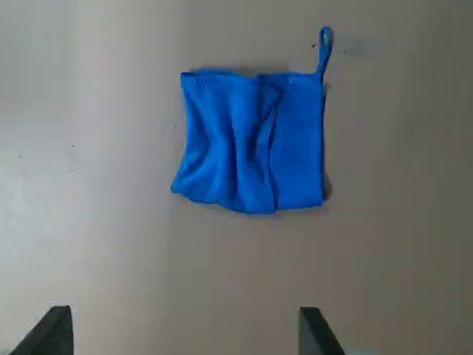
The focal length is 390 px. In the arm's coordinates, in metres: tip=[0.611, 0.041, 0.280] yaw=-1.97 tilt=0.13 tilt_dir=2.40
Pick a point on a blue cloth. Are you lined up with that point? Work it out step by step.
Blue cloth: pixel (253, 155)
Going straight down, the gripper lands at: (212, 170)
Gap right in the image ≈ 0.043 m
Gap up in the image ≈ 0.016 m
Image right, in the arm's axes = (cos(yaw), sin(yaw)) = (cos(-1.97), sin(-1.97)) = (-0.389, -0.921)
Image up, in the arm's axes = (-sin(yaw), cos(yaw)) = (0.921, -0.389)
Move = gap right × image right + gap up × image up = 0.043 × (-0.389, -0.921) + 0.016 × (0.921, -0.389) = (-0.002, -0.046) m
New position = tip + move = (0.611, 0.041) + (-0.002, -0.046) = (0.609, -0.005) m
Length of the move = √((-0.002)² + (-0.046)²) = 0.046 m
Lined up (within 0.02 m)? 0.046 ≥ 0.02, so no
